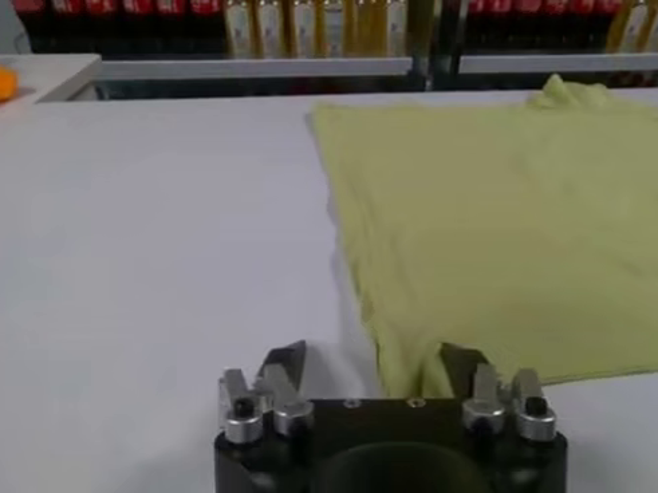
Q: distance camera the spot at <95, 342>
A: 23.3 centimetres
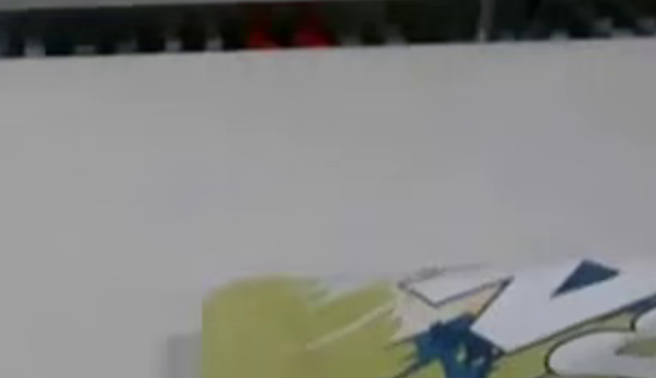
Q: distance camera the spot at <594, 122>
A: 46.4 centimetres
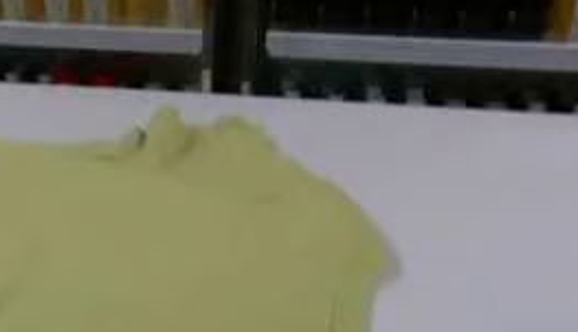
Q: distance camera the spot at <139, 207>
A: 52.8 centimetres
